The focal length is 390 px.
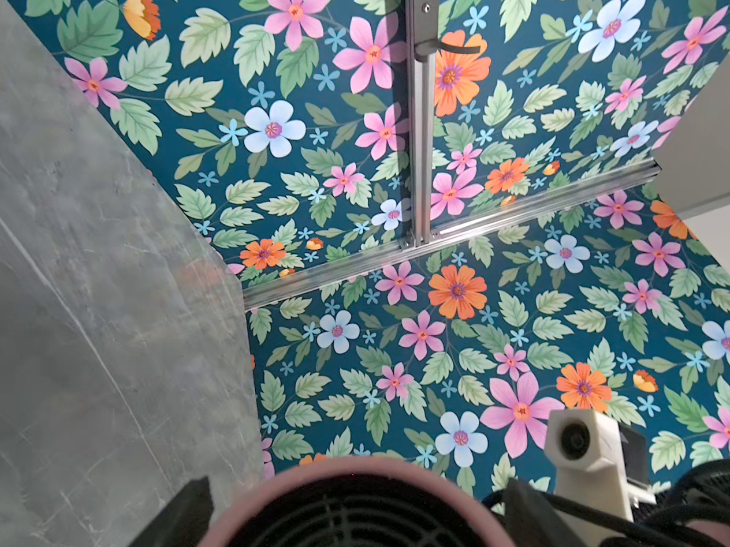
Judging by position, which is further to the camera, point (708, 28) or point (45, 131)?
point (708, 28)

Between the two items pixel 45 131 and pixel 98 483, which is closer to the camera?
pixel 98 483

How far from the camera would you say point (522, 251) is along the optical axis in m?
0.83

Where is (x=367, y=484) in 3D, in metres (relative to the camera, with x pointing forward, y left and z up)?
(0.077, 0.000, -0.040)

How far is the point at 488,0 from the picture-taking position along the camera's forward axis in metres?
0.47

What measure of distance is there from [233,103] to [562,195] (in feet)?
2.25

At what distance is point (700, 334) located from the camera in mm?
713

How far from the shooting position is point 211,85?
1.538 feet

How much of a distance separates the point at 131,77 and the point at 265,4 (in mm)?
167

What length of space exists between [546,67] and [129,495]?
2.268 ft

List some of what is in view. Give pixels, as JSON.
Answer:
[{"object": "black cord", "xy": [729, 532]}]

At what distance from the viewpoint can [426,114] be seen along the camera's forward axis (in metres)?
0.55

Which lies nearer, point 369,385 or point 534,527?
point 534,527

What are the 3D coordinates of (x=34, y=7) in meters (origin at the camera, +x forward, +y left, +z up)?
(0.364, 0.308, 0.232)

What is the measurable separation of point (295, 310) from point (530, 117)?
557 millimetres

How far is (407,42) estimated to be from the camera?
0.48 metres

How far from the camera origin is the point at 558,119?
0.66 m

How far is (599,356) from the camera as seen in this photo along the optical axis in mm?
717
